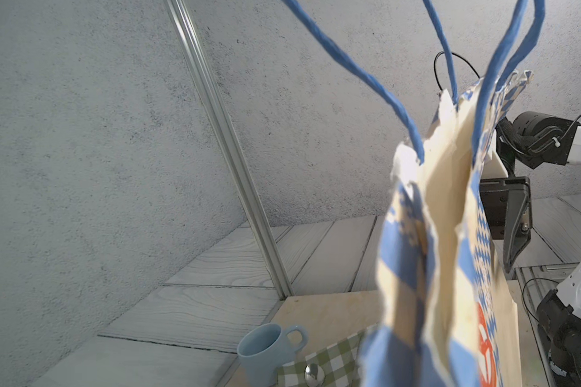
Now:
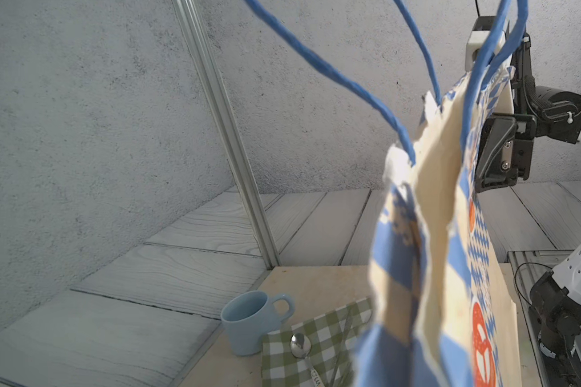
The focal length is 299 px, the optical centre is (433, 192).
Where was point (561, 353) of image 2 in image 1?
[572, 371]
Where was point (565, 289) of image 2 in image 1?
[570, 307]
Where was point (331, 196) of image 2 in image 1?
[338, 224]
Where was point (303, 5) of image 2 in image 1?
[303, 49]
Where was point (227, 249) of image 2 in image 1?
[241, 283]
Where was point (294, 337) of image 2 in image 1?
[308, 368]
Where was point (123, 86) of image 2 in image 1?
[141, 140]
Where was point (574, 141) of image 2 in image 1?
[564, 163]
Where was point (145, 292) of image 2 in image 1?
[165, 332]
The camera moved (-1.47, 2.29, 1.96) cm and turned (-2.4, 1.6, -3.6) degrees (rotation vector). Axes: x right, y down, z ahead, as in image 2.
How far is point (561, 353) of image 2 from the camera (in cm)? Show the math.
Same point in image 1: (572, 371)
Lens distortion: small, but non-square pixels can throw off triangulation
Depth by eye ≈ 56.0 cm
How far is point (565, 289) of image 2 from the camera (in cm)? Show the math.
Same point in image 1: (570, 307)
Lens distortion: small, but non-square pixels can throw off triangulation
Depth by eye ≈ 52.6 cm
